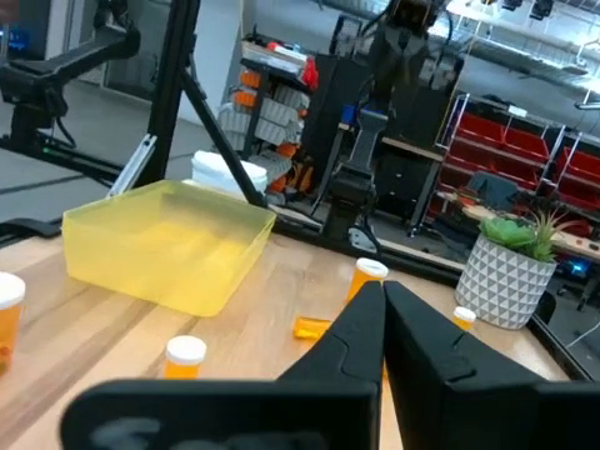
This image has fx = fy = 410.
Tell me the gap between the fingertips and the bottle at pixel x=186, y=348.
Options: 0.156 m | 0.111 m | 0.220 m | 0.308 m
0.220 m
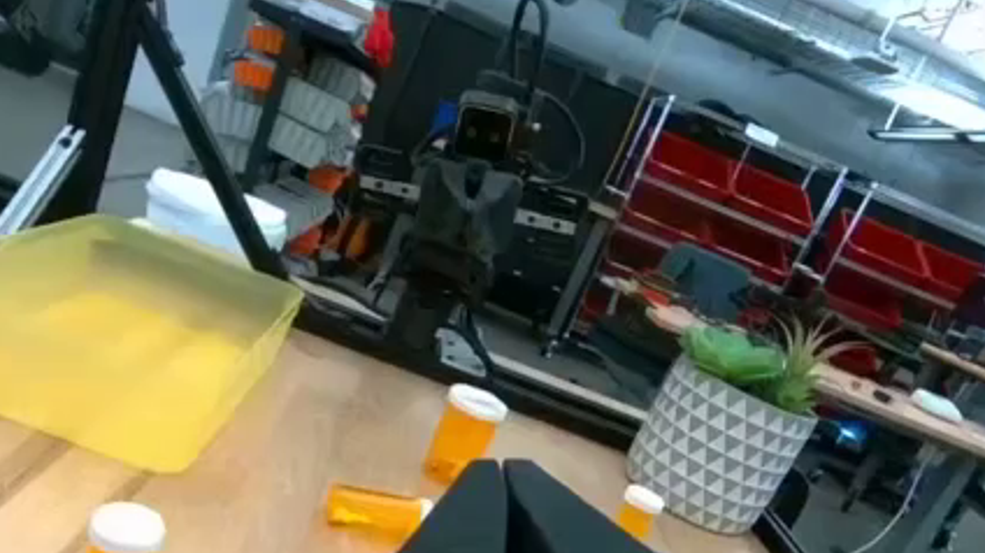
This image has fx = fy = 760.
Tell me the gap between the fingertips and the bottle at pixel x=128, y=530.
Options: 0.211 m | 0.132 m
0.211 m
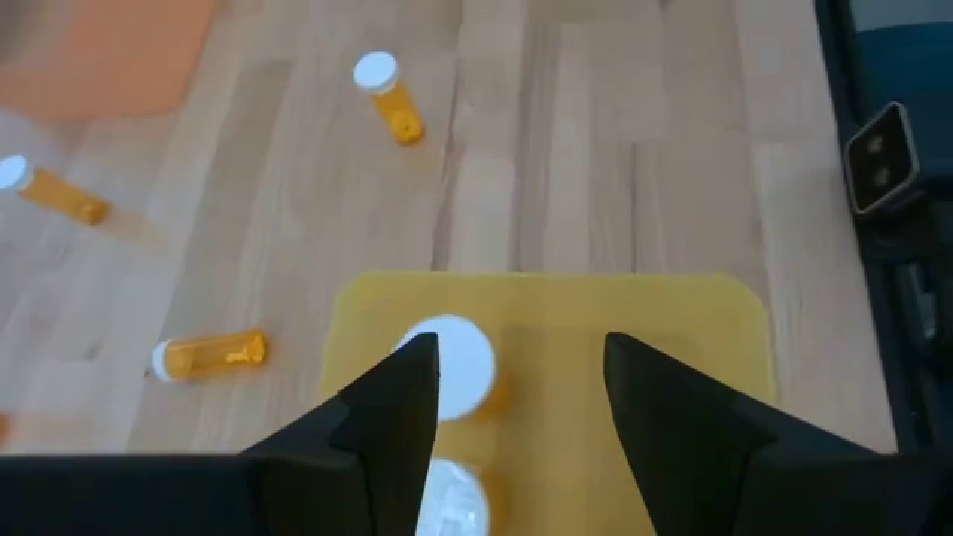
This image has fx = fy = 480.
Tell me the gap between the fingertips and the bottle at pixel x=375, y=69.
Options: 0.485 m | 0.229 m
0.229 m
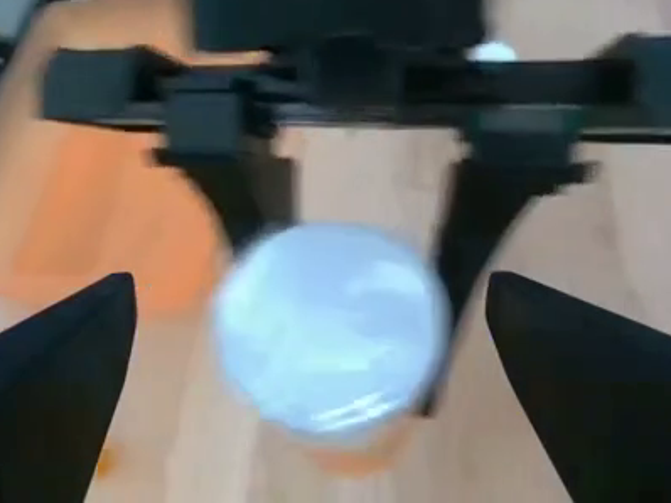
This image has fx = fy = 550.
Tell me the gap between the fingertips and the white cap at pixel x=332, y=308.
0.006 m.
